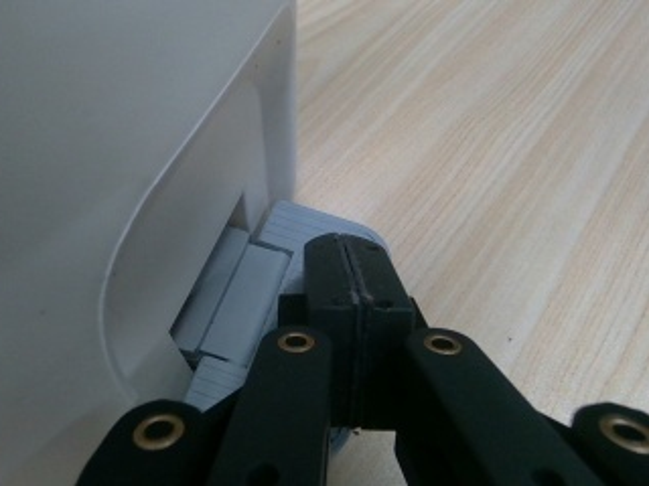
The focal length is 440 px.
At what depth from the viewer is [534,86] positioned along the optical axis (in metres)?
0.20

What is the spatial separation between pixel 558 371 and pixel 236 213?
92mm

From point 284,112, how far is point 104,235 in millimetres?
56

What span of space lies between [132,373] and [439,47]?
0.672ft

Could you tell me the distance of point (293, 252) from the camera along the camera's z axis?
0.360ft

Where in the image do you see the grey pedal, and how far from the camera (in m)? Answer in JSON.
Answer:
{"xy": [299, 223], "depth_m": 0.116}

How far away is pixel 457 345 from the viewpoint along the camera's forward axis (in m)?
0.07

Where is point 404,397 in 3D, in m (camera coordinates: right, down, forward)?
(0.013, 0.026, 0.073)

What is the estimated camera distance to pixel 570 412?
112 millimetres

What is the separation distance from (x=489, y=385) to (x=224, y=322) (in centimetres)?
5.5

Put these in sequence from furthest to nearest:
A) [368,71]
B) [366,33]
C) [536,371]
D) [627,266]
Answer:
[366,33] → [368,71] → [627,266] → [536,371]

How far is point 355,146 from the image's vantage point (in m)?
0.17

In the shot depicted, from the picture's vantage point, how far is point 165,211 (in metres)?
0.07

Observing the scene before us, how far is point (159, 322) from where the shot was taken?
0.254ft

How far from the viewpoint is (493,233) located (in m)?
0.14

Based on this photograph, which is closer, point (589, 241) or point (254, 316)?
point (254, 316)

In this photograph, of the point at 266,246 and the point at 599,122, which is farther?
the point at 599,122

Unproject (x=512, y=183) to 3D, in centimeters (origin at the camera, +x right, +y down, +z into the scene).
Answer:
(6.6, -2.1, 15.9)
